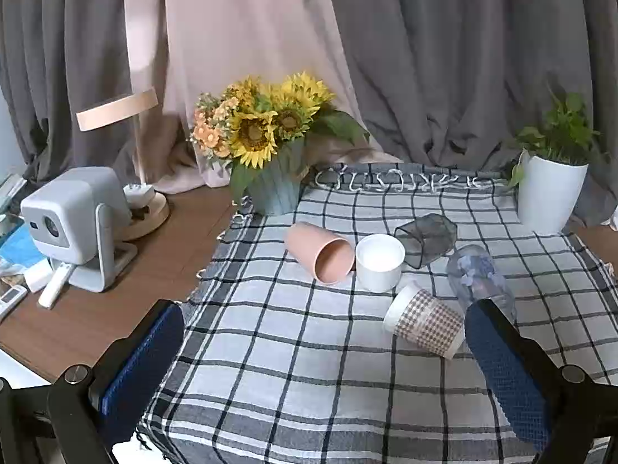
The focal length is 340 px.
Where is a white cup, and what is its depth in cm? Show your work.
Position in the image: (378, 252)
Endpoints: (380, 234), (380, 292)
Span in pixels = 292 - 234 = 58 px
Physical span ≈ 8.1 cm
Distance from the camera = focal length × physical span / span in pixels = 340 × 8.1 / 58 = 47.5 cm
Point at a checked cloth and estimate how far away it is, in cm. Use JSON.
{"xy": [289, 386], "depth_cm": 34.6}
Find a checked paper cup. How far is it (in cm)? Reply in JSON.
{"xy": [419, 317], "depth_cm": 36.1}
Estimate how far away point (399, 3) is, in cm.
54.7
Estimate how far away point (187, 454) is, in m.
0.294
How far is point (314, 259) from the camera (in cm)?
46.9
